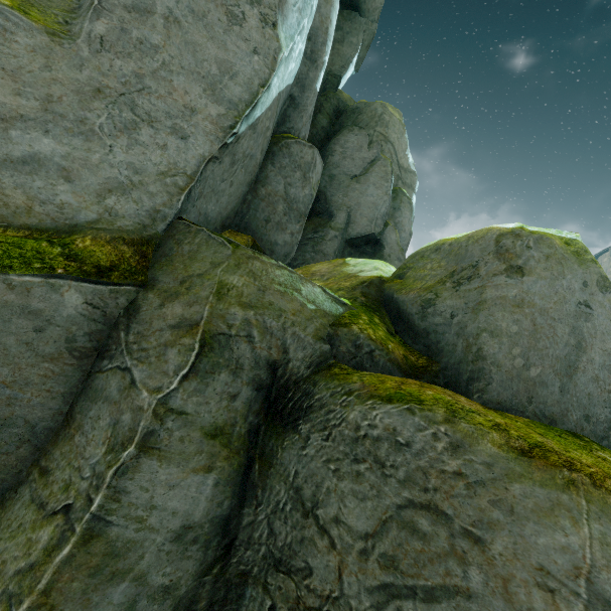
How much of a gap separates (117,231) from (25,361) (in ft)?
6.50

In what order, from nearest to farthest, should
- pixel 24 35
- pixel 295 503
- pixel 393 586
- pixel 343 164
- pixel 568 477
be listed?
pixel 568 477, pixel 393 586, pixel 295 503, pixel 24 35, pixel 343 164

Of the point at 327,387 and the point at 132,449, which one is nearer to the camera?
the point at 132,449

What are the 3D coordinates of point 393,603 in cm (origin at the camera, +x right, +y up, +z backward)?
(76, -259, -285)

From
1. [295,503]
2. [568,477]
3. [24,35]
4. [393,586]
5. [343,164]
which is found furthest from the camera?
[343,164]

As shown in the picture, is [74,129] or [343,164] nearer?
[74,129]

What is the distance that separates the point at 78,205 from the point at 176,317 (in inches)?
93.4

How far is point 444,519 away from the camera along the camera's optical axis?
2.81 m

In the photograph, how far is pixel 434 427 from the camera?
3.09 m

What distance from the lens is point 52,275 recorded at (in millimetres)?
3392

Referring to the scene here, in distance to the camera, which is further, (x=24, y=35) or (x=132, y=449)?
(x=24, y=35)

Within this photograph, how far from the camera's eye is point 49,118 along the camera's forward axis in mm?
4198

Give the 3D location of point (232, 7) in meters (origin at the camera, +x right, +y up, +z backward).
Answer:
(-1.23, 5.00, -5.32)

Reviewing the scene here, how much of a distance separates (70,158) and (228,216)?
2.97m

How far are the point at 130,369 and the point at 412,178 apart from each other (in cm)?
1236

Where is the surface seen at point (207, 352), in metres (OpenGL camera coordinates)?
(-1.00, -0.48, -3.30)

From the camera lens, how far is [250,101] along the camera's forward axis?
558 cm

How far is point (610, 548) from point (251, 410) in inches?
126

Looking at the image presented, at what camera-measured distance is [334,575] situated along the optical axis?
10.4 feet

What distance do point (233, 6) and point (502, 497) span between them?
25.1 feet

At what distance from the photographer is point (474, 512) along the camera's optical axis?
269 cm

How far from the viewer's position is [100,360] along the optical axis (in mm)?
3626

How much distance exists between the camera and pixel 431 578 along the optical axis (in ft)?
8.99
